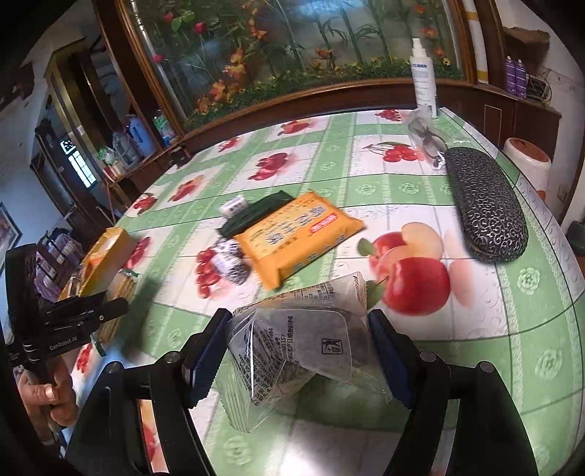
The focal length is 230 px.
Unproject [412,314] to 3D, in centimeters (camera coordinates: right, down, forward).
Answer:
(7.8, 4.3, 13.6)

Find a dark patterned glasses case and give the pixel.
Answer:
(483,208)

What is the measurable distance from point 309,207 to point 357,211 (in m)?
0.049

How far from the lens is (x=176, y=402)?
48mm

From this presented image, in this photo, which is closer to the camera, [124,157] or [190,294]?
[190,294]

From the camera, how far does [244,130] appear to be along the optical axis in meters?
1.168

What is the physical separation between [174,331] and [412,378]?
205mm

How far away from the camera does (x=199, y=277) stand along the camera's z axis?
0.223 metres

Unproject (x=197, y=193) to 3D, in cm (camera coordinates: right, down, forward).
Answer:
(-19.0, -11.0, 38.3)

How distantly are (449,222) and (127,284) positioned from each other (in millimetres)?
345

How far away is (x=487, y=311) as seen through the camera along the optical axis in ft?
0.374

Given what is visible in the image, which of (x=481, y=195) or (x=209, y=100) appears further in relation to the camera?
(x=209, y=100)

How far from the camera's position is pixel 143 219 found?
414mm

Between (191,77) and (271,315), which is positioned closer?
(271,315)

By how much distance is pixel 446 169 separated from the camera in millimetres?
200

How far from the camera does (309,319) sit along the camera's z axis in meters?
0.094

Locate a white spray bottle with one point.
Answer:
(424,77)

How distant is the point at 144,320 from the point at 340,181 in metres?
0.290

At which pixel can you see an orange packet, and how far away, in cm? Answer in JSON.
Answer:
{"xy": [296, 234], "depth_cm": 19.5}

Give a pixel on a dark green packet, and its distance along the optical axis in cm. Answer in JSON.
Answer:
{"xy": [256, 214], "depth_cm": 24.5}

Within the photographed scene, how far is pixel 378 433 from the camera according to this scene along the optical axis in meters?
0.092
